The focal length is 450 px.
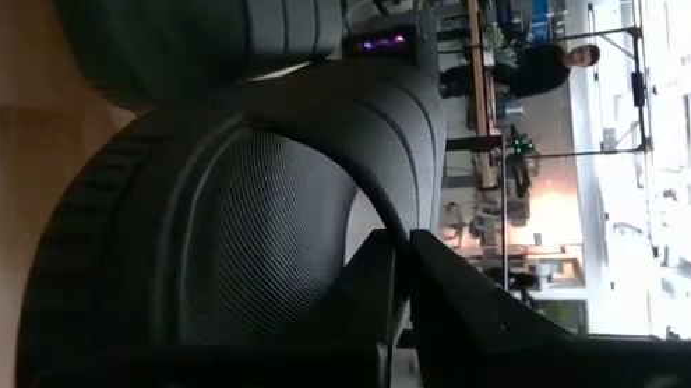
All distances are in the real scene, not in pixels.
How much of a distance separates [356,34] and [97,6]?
301.4 cm

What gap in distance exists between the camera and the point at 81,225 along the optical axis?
85 millimetres

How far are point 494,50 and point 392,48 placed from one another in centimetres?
68.3

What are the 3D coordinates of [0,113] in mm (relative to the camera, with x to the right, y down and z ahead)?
(-136, -32, 181)

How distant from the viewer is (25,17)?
0.628ft

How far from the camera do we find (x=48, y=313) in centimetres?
7.8

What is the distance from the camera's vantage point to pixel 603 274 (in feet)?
12.13

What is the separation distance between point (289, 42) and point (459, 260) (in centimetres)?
15.6

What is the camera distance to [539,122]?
3.58 m

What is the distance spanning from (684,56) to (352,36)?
254.4 centimetres

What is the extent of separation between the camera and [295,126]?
0.342ft

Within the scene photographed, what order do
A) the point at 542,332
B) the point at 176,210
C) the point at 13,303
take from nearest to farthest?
the point at 542,332
the point at 176,210
the point at 13,303

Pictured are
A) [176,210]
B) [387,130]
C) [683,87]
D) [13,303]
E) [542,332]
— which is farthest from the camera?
[683,87]

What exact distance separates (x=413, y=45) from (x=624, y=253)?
2473 millimetres

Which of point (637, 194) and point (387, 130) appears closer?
point (387, 130)

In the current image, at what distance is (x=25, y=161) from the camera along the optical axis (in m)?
0.19

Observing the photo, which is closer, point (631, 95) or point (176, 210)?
point (176, 210)

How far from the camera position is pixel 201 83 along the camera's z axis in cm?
18.8

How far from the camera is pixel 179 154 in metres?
0.10

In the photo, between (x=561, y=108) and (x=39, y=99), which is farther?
(x=561, y=108)

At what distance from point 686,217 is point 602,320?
1.07 m

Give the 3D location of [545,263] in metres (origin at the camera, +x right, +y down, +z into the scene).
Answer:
(1.707, 0.588, 3.834)

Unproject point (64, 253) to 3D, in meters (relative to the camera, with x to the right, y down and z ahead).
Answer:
(-0.050, 0.010, 0.082)
